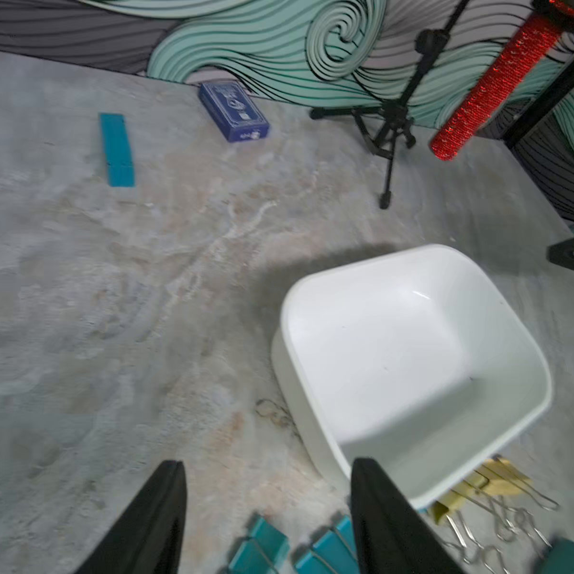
Looking at the image, how far left or right of the fingertips is the box at pixel (411,347) in centimetres?

right: 15.0 cm

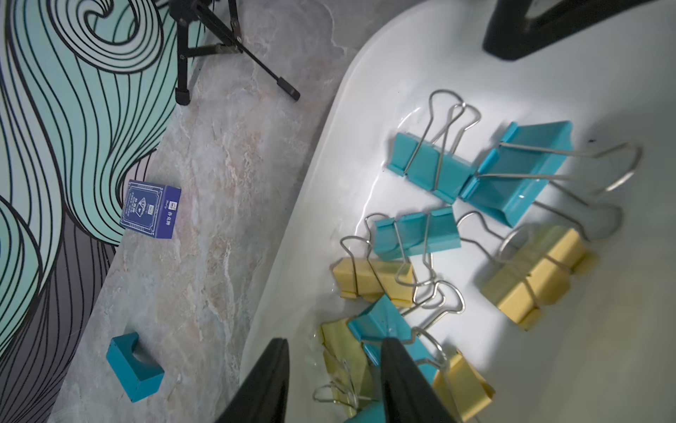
Looking at the image, how far left or right of the fingertips is the teal clip at pixel (380,323) in centimetres?

right: 3.0 cm

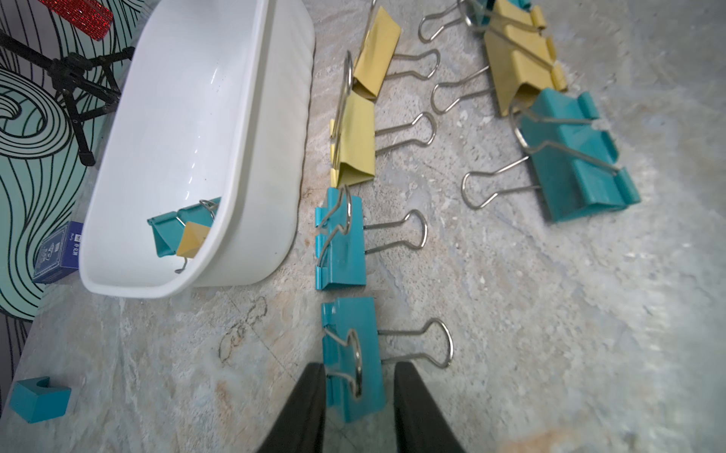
Looking at the image, how far left or right of the fingertips is the teal clip at pixel (349,325) in centimetres?

left: 0.4 cm

